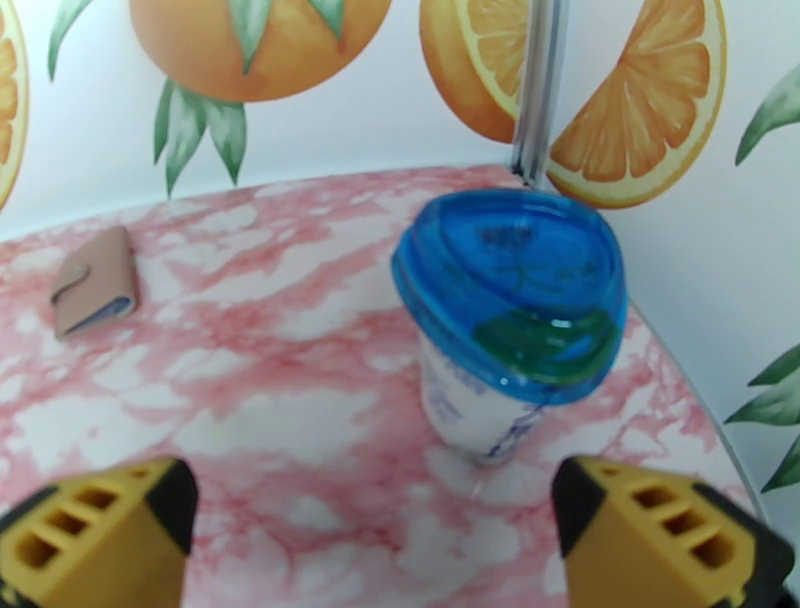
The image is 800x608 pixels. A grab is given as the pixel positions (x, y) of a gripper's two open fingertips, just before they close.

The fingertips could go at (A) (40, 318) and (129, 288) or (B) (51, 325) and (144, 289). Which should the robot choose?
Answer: B

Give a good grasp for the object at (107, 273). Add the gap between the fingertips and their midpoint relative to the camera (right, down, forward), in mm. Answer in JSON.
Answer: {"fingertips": [[50, 308], [140, 272]], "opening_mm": 90, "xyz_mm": [-228, 1, 274]}

